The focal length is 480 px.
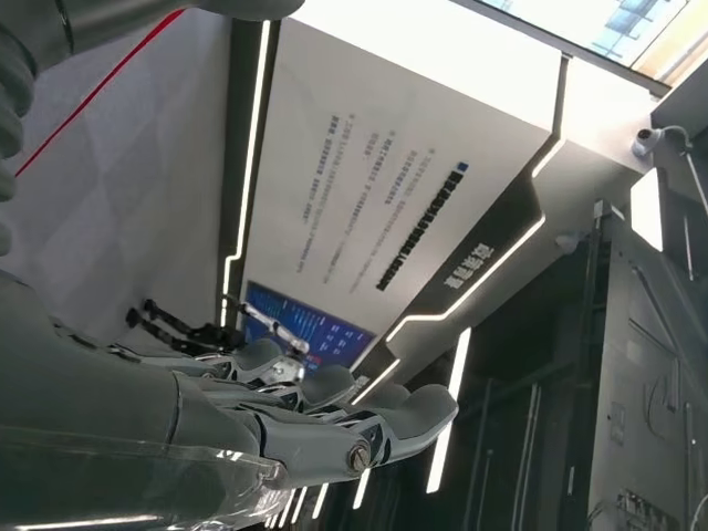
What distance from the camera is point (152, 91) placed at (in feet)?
8.308

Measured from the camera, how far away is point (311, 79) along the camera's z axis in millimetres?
2904

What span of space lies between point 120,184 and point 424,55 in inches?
72.93

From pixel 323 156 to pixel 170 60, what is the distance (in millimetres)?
1160

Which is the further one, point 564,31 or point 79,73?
point 564,31

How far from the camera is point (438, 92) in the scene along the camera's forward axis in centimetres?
269.6

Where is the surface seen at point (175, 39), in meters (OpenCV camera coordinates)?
(-0.981, -1.240, 2.563)

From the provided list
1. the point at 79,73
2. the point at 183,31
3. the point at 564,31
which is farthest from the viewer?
the point at 564,31

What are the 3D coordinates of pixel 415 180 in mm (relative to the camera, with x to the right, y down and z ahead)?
(411, -573, 3267)

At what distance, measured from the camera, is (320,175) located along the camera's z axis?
11.505 feet

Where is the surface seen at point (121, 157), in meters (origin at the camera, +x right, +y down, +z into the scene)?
(-1.242, -0.575, 2.475)

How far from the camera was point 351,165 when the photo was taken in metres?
3.342

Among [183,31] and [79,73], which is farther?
[183,31]

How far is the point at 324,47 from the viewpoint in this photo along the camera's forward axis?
2.706 metres

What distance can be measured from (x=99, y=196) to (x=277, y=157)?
143.4 centimetres

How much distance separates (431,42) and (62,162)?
210.9 cm

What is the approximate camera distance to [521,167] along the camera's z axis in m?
2.940

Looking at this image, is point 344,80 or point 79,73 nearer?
point 79,73

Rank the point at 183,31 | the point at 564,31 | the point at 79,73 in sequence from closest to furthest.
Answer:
the point at 79,73, the point at 183,31, the point at 564,31

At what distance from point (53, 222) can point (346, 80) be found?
1.761 m

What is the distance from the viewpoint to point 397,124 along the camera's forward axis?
294.8cm

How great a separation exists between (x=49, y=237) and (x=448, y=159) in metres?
2.261

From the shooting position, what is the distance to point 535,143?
2774 mm
